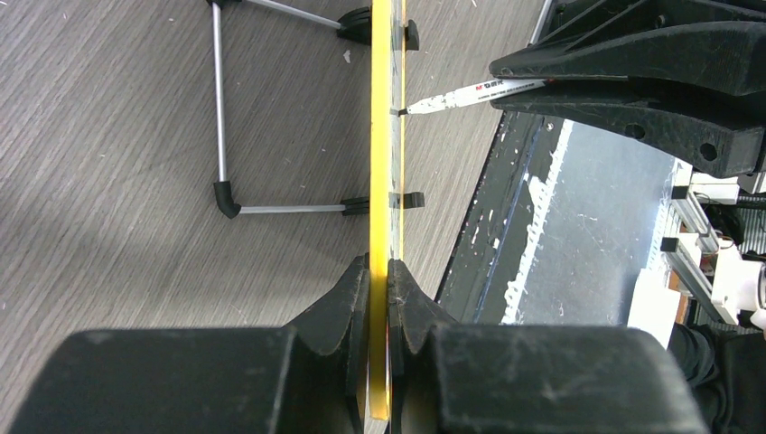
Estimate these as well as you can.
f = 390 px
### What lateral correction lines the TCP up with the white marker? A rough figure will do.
My estimate is 61 mm right.

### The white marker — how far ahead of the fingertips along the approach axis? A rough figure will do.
It's 111 mm.

